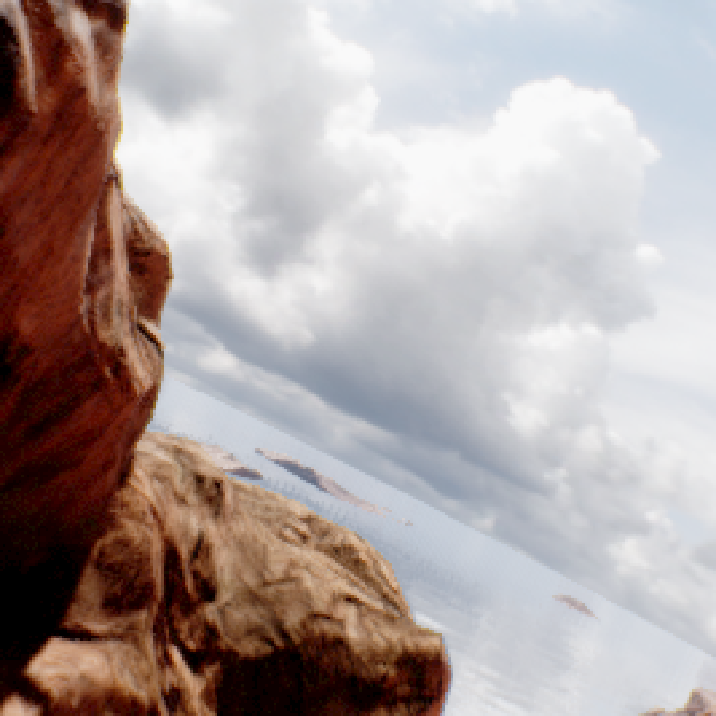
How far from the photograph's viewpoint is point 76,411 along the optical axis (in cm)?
927

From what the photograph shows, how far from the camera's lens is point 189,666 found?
40.2ft

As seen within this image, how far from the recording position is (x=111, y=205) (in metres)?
10.2

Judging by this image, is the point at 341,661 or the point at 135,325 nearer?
the point at 135,325

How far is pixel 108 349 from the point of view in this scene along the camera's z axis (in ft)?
33.2

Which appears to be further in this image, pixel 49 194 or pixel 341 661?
pixel 341 661

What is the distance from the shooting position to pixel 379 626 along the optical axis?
1499 centimetres

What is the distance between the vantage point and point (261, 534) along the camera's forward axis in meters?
16.6

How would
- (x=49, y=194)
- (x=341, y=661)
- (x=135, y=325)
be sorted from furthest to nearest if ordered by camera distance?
(x=341, y=661) > (x=135, y=325) > (x=49, y=194)

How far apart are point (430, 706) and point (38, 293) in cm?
981

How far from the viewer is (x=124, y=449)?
11765 mm

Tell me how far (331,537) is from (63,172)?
44.6 ft

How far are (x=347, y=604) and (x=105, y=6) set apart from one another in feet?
34.9

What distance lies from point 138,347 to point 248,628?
482 cm

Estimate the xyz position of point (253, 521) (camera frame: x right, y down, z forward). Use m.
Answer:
(-1.98, 3.06, 16.73)

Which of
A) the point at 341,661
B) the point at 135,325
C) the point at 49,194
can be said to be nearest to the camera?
the point at 49,194

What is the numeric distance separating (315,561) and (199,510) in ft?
10.0

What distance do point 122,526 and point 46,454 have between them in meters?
1.95

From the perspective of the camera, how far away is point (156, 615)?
11.7 meters

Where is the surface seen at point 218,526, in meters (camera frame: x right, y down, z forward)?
(-2.45, 2.94, 15.54)

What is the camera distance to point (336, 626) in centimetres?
1439

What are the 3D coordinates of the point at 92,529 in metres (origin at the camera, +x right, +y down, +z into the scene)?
(-3.20, 2.04, 10.67)

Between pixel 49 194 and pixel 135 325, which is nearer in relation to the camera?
pixel 49 194
